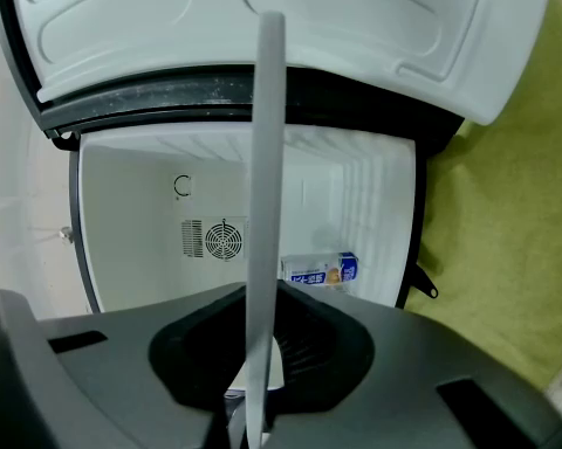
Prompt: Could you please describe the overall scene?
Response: A gripper with grey and black parts is positioned in front of an open container that resembles a small cooler or refrigerator. The white interior has vents on its back wall and holds an item with a blue and white label. A yellow-green surface is visible on the right, and a pale surface is visible on the left.

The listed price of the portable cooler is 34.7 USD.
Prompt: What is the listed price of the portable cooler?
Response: 34.7 USD

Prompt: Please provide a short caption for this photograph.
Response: Gripper before an open, white-lined cooler

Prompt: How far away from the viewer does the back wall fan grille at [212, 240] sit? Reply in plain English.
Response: Roughly 37.8 centimetres.

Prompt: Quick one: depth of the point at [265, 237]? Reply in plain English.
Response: Looks like 6.7 centimetres.

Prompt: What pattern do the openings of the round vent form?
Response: Concentric rings of slots

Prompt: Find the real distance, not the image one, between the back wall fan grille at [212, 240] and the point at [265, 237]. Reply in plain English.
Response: It's about 34.5 centimetres.

